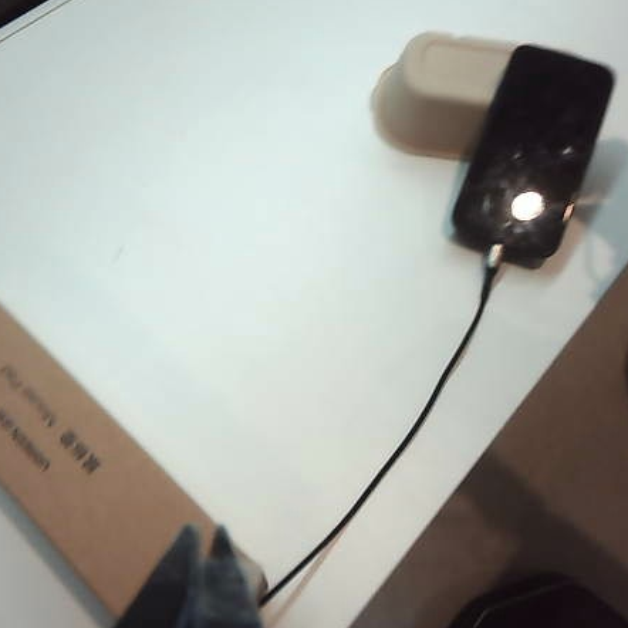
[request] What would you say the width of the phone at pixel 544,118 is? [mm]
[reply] around 81 mm
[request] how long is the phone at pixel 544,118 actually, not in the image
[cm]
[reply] around 16.0 cm
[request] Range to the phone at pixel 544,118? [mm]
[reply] around 498 mm
